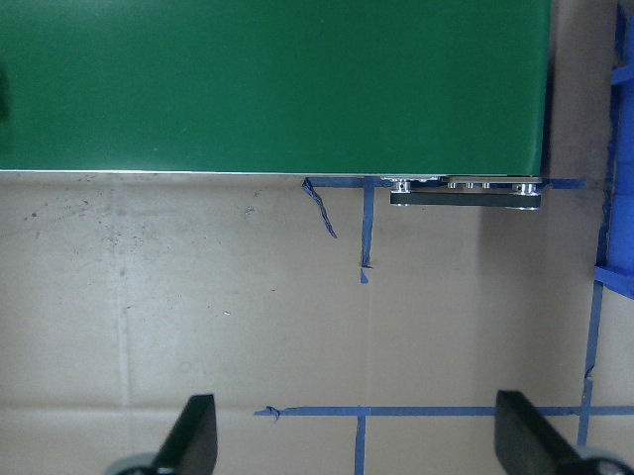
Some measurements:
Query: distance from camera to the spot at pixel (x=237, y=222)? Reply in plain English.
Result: The spot at pixel (x=237, y=222) is at a depth of 45.7 centimeters.
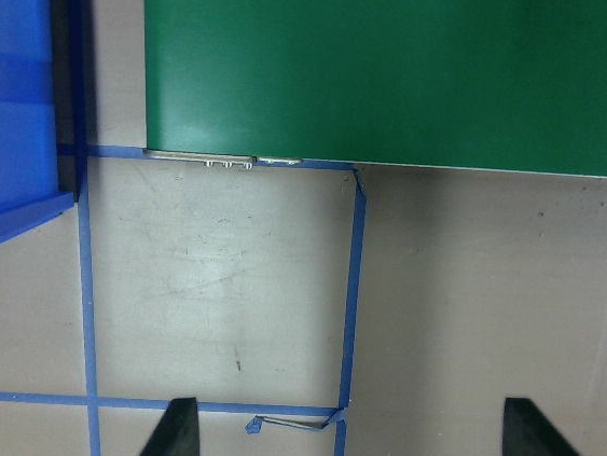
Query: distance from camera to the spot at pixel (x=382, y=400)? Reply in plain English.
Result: The spot at pixel (x=382, y=400) is at a depth of 48.0 centimeters.
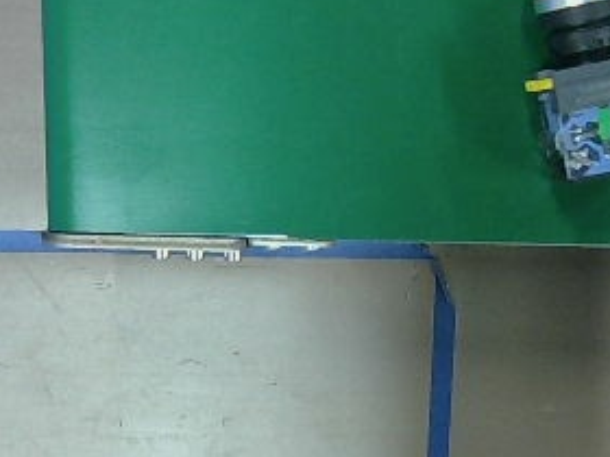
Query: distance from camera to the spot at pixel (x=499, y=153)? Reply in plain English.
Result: The spot at pixel (x=499, y=153) is at a depth of 38.7 centimeters.
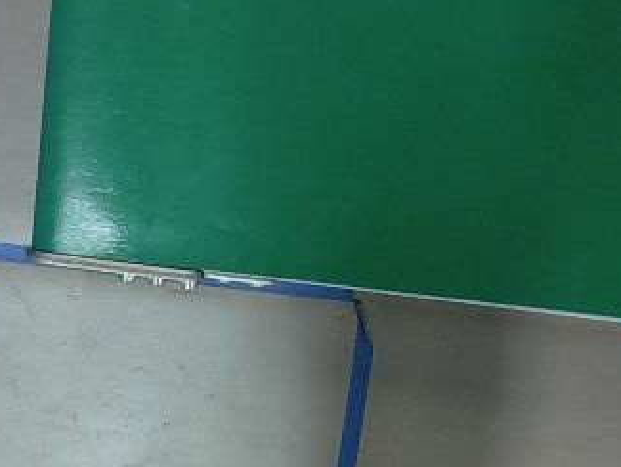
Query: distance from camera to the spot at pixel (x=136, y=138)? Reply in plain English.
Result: The spot at pixel (x=136, y=138) is at a depth of 39.4 centimeters.
